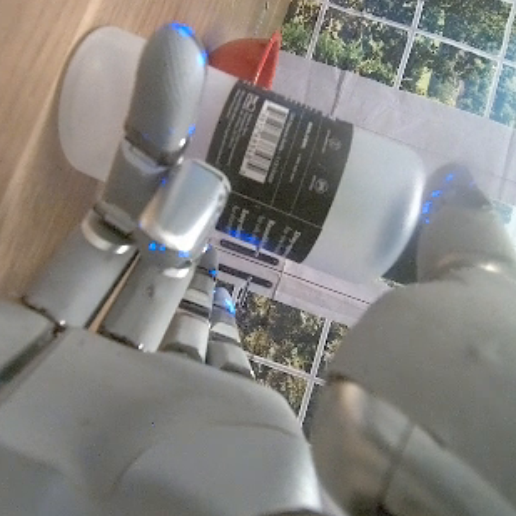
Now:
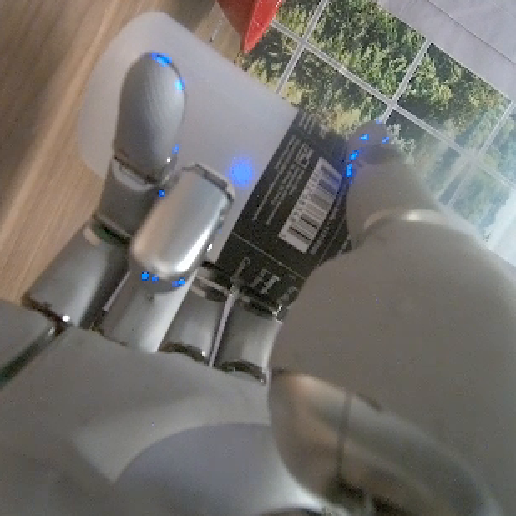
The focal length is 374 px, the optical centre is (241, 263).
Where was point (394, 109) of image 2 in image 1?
hidden
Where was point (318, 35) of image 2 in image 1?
hidden
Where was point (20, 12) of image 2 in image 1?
[42, 260]
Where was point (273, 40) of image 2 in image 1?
hidden
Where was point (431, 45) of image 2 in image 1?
hidden
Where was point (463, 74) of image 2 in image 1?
hidden
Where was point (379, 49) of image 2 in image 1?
hidden
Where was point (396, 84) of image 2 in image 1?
hidden
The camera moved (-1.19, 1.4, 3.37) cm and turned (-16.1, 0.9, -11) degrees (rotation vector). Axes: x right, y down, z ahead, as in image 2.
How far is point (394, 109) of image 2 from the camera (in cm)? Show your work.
Match in image 1: hidden, so can't triangulate
Depth ≈ 70.3 cm
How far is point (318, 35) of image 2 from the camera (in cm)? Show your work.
Match in image 1: hidden, so can't triangulate
Depth ≈ 67.7 cm
